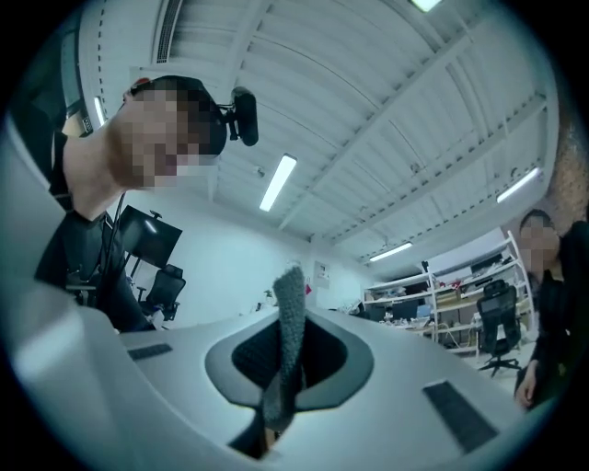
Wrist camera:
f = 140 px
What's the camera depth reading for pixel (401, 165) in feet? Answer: 5.2 ft.
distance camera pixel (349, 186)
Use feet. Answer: 6.9 ft.
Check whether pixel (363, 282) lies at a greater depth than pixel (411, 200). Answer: Yes.
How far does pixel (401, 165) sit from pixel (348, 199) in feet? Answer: 3.4 ft.
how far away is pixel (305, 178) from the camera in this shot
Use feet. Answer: 7.1 ft.
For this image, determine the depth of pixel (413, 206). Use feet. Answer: 7.0 ft.
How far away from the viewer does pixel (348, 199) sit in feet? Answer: 7.7 ft.
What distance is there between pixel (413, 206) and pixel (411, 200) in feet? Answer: 1.3 ft.
